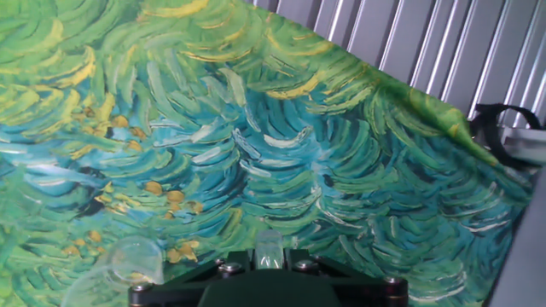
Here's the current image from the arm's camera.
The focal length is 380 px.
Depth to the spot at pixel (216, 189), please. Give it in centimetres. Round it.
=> 37 cm.
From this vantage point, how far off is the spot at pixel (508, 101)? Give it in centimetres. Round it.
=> 44 cm.
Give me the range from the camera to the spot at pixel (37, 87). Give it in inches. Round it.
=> 13 in.
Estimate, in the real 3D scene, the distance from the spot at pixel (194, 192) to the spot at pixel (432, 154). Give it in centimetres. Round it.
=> 25 cm.
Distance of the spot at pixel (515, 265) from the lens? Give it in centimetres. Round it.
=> 47 cm.
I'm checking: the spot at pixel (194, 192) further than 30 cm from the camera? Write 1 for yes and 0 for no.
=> 1
